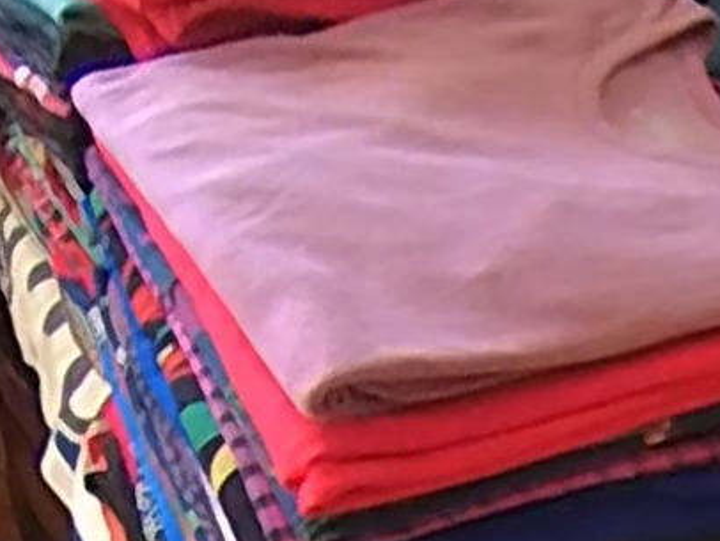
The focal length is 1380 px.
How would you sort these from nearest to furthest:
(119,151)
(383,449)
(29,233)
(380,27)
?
(383,449) → (119,151) → (380,27) → (29,233)

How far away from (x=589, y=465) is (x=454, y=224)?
10.0cm

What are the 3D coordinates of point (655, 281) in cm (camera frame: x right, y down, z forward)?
(10.3, 0.4, 47.8)

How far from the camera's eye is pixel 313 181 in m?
0.533

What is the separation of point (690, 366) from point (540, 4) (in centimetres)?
29.5

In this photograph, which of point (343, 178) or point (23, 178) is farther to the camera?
point (23, 178)

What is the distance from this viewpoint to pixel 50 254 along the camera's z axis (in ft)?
2.924

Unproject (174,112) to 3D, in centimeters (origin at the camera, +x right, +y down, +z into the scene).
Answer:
(-8.0, -6.8, 60.8)

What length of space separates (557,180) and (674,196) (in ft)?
0.150

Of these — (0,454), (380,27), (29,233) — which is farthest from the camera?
(0,454)

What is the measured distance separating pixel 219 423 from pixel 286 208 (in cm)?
8.4

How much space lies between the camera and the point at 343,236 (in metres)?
0.503

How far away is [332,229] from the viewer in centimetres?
50.6

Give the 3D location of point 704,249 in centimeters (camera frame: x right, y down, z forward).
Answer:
(12.4, -0.8, 49.2)

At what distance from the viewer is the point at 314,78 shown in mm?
641

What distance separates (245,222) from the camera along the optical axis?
20.03 inches

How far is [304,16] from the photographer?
0.721 m

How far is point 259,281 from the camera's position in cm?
48.5

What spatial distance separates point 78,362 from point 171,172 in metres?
0.279

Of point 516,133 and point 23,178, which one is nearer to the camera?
point 516,133

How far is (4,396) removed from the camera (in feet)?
3.620

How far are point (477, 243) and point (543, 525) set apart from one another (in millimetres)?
103

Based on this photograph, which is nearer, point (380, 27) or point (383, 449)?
point (383, 449)
